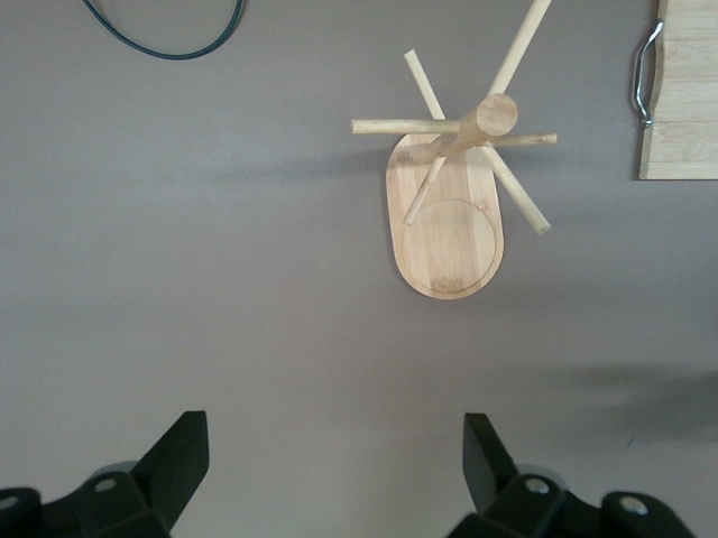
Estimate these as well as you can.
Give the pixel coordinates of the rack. (x=449, y=225)
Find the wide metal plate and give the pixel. no wide metal plate in this image
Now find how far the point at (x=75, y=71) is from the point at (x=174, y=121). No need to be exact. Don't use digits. thirteen centimetres
